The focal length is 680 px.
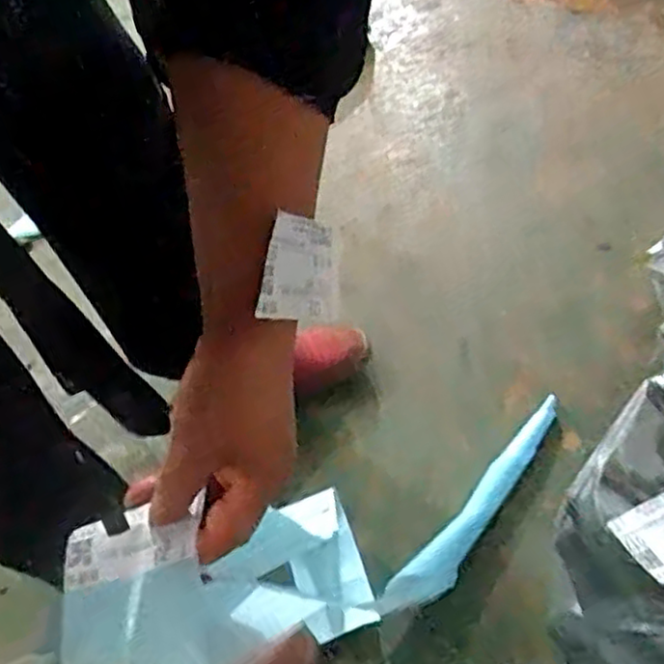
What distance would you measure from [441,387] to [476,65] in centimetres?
76.1

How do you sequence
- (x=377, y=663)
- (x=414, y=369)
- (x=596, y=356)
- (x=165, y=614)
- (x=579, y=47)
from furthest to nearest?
1. (x=579, y=47)
2. (x=414, y=369)
3. (x=596, y=356)
4. (x=377, y=663)
5. (x=165, y=614)

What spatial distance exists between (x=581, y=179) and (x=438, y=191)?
0.213 meters

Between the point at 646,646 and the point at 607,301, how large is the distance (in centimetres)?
52.8

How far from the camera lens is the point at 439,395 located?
34.08 inches

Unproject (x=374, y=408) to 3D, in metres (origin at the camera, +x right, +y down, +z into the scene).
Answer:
(0.053, 0.095, 0.840)

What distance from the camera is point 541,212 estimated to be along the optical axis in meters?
0.996

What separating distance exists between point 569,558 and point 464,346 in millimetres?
456

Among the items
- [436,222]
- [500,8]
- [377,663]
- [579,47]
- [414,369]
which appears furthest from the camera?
[500,8]

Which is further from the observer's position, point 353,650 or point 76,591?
point 353,650

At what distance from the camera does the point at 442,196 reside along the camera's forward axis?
1078 millimetres

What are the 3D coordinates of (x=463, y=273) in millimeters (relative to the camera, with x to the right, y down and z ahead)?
(186, -83, 965)

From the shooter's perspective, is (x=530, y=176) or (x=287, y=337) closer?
(x=287, y=337)

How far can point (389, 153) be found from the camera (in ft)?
3.739

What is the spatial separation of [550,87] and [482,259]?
433 millimetres

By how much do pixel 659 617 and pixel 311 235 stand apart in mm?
294

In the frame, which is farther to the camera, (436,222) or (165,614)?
(436,222)

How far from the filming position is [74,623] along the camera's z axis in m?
0.326

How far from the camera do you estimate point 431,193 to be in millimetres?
1084

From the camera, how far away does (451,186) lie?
1.089 meters

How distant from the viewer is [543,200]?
3.320 feet

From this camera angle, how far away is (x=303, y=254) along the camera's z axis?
0.336 metres

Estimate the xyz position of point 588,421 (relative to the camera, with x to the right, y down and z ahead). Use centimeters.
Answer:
(27.7, 9.6, 73.7)
